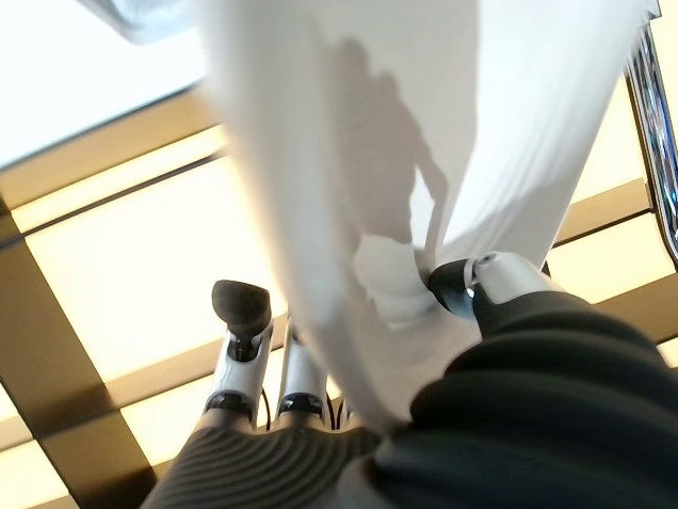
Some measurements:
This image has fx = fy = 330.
How far is point 584,110 from where the picture was taken in m? Answer in JSON.
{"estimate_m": 0.132}
I'd like to know the distance between point 542,242 and point 228,273. Measure in m. Answer in JSON.
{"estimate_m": 0.340}
Ranking point 560,196 and point 128,490 by distance from the camera, which comes out farther? Answer in JSON.
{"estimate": "point 128,490"}
depth from camera for point 228,273
Measure in m. Answer in JSON.
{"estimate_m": 0.398}
What depth would a depth sensor at the camera report for point 542,242 in m? Answer in JSON.
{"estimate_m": 0.143}
